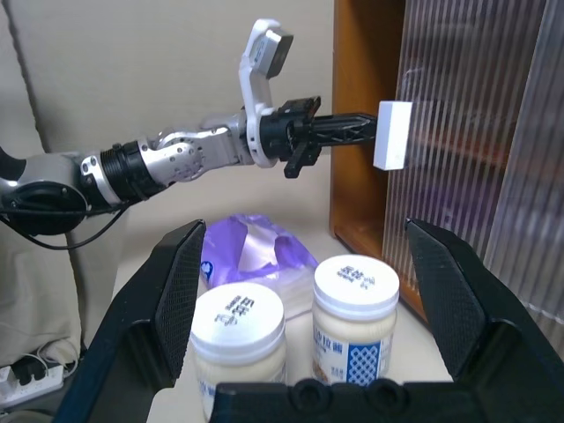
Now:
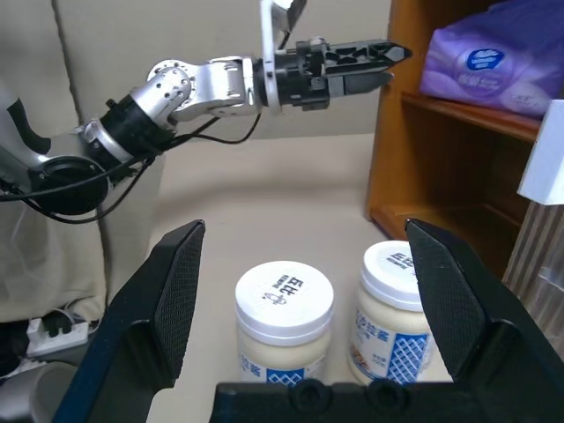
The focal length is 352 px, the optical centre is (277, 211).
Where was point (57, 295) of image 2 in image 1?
[28, 340]
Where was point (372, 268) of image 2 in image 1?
[321, 283]
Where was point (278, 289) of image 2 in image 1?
[230, 310]
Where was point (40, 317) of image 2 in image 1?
[10, 365]
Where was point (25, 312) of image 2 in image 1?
out of view
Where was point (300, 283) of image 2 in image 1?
[251, 302]
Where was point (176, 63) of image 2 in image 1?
moved
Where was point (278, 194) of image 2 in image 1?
hidden
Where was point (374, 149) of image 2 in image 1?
[331, 169]
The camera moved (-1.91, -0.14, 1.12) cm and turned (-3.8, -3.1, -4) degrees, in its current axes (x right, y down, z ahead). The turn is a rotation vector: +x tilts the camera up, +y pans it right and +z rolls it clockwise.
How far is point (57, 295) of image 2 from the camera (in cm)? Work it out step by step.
Match in image 1: (28, 340)
Lens distortion: small
With the camera's turn undone = (28, 340) rotated by (3.8, 3.1, 4) degrees = (53, 294)
Parallax in x = 53 - 57 = -4 px, too small to triangulate
Depth: about 111.0 cm
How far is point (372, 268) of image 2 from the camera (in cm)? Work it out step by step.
Match in image 1: (321, 283)
Lens distortion: small
With the camera's turn undone = (321, 283) rotated by (3.8, 3.1, 4) degrees = (336, 263)
Parallax in x = 336 - 372 = -36 px
Pixels from centre = 336 - 277 = 59 px
Depth = (focal length * move right - pixels from centre * move ahead) / parallax = (352 * (-1.91) - 59 * 1.12) / (-36) = (-672.32 - 66.08) / (-36) = -738.4 / (-36) = 20.5 cm
